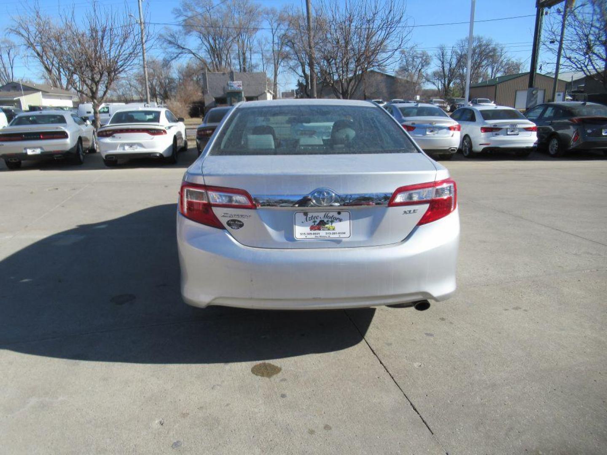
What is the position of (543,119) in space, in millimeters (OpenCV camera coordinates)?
(7586, -3423, 14547)

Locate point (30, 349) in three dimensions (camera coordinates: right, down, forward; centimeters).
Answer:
(-190, 84, 319)

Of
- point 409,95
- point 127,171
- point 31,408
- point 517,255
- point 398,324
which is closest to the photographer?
point 31,408

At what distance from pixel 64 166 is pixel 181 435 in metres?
12.6

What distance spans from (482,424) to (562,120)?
13.7m

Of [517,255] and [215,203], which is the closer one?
[215,203]

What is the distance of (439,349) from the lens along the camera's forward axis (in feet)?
10.3

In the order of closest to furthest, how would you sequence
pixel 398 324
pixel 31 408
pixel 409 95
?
pixel 31 408 < pixel 398 324 < pixel 409 95

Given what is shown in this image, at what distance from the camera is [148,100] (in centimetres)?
2931

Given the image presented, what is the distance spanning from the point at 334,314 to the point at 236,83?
167ft

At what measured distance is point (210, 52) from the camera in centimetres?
7525

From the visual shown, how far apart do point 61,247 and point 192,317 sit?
2642mm

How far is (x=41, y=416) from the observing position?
8.23ft

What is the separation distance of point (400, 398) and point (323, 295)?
73 cm

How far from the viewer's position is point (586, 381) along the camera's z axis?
2754mm

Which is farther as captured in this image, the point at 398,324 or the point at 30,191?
the point at 30,191

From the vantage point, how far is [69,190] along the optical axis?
9000 millimetres

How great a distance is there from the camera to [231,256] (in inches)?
106

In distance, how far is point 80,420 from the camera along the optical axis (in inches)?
97.7

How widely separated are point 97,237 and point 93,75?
16.4 meters

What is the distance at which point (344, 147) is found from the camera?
10.9ft

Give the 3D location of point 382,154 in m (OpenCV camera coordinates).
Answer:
(0.54, -0.50, 3.17)

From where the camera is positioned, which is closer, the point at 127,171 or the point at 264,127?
the point at 264,127
